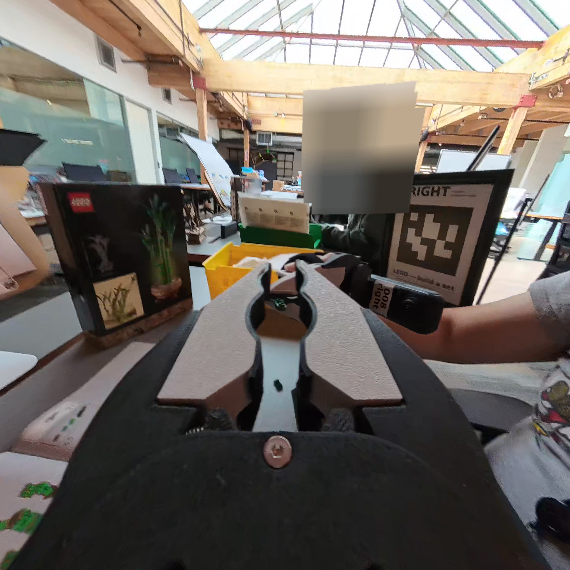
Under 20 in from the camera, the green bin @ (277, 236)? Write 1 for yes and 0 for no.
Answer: 0
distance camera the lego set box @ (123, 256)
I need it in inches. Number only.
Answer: 15.5
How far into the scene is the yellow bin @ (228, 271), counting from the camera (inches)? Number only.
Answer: 20.9
